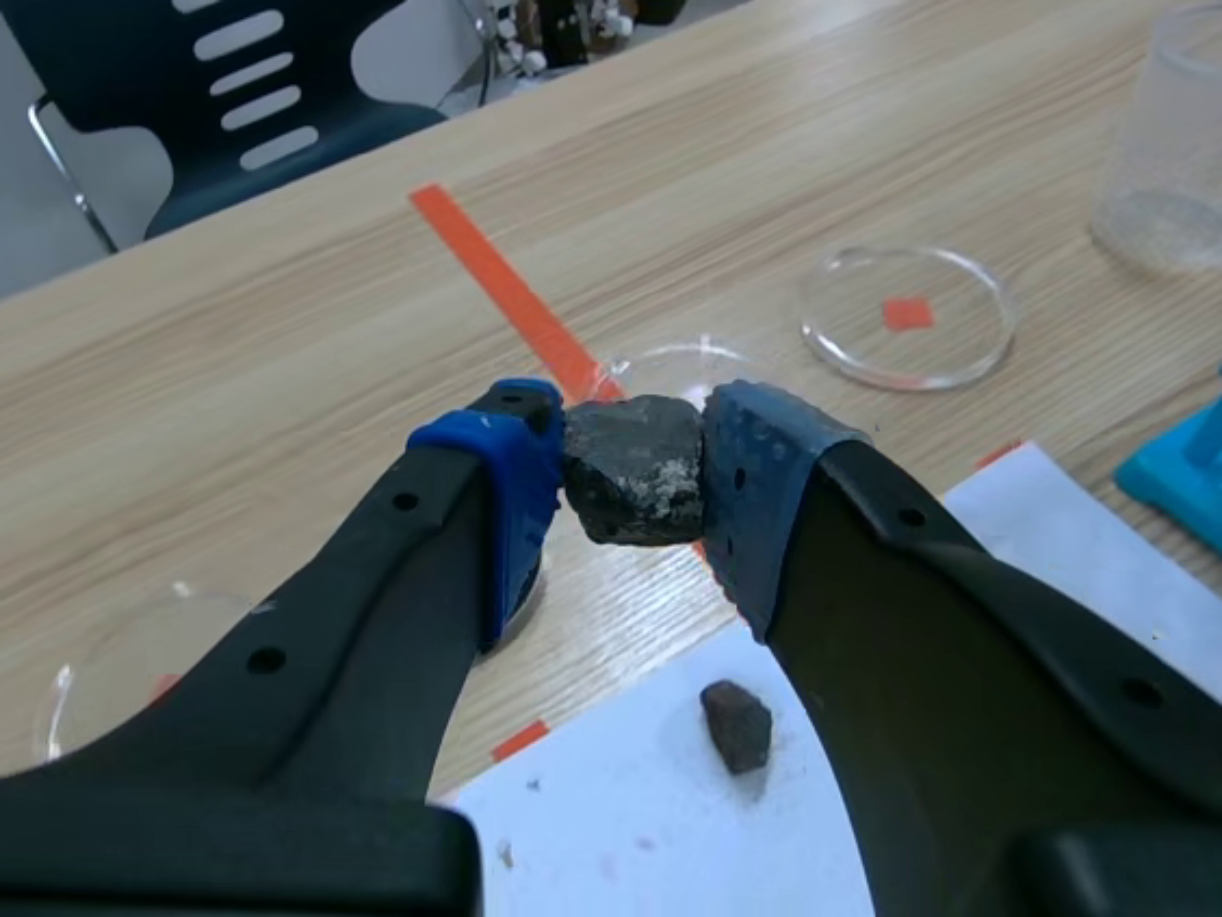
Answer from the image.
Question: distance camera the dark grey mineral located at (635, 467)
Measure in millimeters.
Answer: approximately 138 mm

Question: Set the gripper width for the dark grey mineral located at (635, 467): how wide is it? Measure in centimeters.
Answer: approximately 2.2 cm

